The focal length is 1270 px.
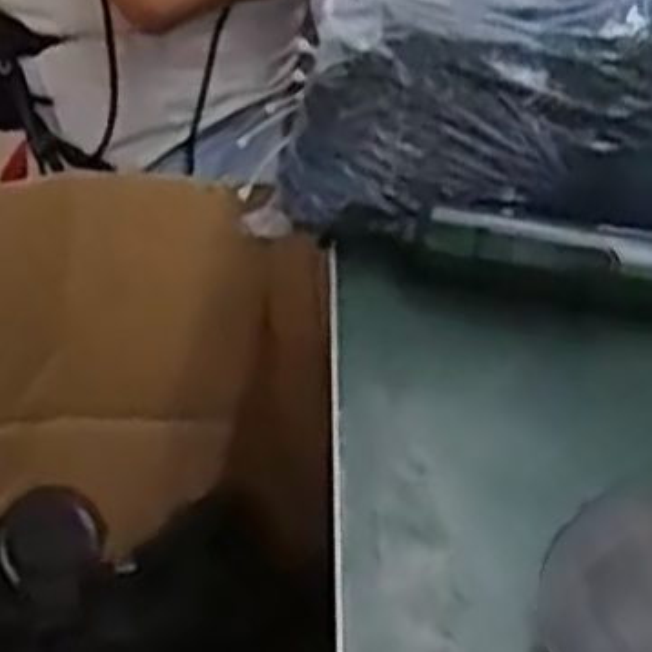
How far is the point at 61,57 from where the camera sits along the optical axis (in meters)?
1.112

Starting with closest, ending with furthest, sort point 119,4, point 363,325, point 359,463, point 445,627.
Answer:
point 445,627, point 359,463, point 363,325, point 119,4

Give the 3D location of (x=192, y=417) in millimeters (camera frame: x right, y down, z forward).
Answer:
(-109, 75, 1034)

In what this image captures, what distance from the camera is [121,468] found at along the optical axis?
3.444 ft

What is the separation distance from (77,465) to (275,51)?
37.7 centimetres

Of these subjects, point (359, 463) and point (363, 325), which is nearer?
point (359, 463)

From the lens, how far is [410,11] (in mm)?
640

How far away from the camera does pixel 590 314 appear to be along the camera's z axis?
628 mm

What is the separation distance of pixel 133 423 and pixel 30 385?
92 millimetres

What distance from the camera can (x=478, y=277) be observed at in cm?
63.9

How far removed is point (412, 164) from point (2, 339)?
414 mm

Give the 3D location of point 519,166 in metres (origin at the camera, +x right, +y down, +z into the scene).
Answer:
(0.097, -0.080, 0.640)

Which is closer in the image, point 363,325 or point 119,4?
point 363,325

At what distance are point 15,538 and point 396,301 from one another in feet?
1.792

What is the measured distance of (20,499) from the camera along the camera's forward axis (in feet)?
3.436

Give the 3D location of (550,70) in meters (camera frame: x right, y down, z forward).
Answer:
(0.110, -0.125, 0.627)

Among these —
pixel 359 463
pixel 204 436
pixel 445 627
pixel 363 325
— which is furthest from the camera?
pixel 204 436

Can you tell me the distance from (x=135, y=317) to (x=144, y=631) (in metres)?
0.254

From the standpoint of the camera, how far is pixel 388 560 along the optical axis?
48.9 centimetres

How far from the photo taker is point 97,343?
974mm

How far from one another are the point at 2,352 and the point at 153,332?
11.2 centimetres

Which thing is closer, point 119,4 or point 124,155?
point 119,4

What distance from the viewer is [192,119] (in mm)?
1078
